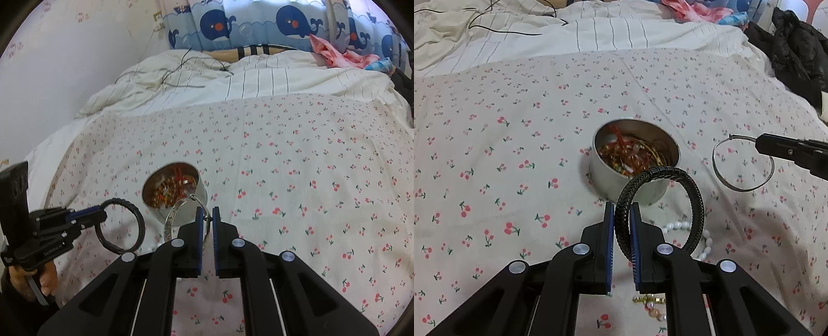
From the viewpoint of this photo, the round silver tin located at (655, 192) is 21.5 centimetres away.
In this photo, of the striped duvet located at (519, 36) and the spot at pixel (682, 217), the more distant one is the striped duvet located at (519, 36).
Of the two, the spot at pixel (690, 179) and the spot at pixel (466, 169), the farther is the spot at pixel (466, 169).
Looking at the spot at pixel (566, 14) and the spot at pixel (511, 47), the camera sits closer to the spot at pixel (511, 47).
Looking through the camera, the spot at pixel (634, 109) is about 33.0 centimetres away.
